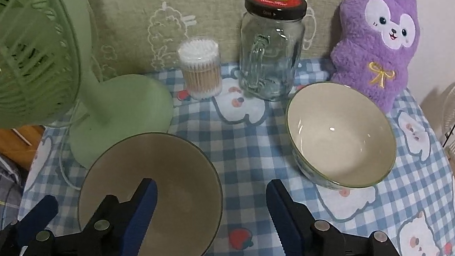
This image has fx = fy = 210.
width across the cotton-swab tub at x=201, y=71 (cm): 5.3
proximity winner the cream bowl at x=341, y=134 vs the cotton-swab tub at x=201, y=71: cream bowl
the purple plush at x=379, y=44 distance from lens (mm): 198
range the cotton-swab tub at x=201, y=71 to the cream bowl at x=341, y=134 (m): 0.189
